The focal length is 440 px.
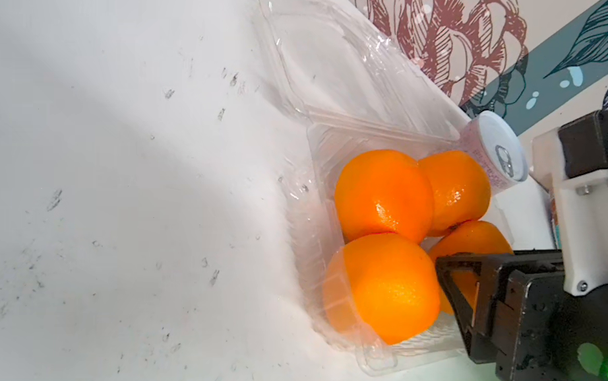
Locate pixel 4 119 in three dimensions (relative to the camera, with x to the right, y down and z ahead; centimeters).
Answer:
(-16.3, -3.6, 23.5)

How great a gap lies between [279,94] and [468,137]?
0.632ft

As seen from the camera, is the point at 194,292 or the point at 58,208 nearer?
the point at 58,208

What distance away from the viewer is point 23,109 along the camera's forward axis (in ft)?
0.80

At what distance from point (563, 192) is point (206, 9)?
287 mm

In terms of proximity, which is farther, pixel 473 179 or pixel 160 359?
pixel 473 179

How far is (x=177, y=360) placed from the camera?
240mm

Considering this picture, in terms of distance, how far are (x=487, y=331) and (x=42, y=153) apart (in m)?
0.28

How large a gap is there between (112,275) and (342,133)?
237mm

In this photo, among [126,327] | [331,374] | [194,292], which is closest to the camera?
[126,327]

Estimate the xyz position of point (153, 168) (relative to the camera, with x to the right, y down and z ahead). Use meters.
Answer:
(-0.096, -0.013, 0.277)

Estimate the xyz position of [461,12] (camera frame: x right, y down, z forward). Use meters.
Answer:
(0.183, -0.194, 0.533)

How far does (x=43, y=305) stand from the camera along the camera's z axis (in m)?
0.21

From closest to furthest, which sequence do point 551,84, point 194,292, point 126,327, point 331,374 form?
point 126,327
point 194,292
point 331,374
point 551,84

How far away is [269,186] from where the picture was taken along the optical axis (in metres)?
0.33

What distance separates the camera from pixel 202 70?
335 millimetres

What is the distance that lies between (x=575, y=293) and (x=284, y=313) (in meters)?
0.17

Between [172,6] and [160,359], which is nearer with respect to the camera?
[160,359]

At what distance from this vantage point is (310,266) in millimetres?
322

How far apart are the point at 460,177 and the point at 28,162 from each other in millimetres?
296

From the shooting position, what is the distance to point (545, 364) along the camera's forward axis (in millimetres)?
263

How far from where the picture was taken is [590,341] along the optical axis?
0.24 m

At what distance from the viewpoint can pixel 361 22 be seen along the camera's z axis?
0.51 meters
